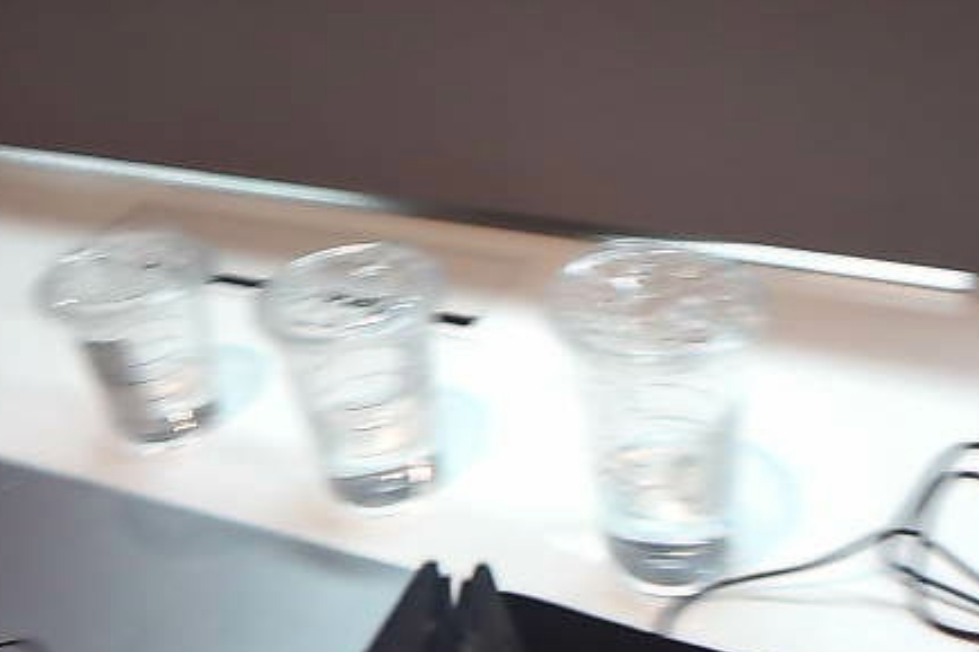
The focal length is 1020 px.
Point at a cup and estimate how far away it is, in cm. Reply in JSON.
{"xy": [350, 307], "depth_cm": 50.9}
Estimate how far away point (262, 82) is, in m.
0.854
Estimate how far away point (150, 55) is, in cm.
88.8
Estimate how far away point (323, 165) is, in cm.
87.8
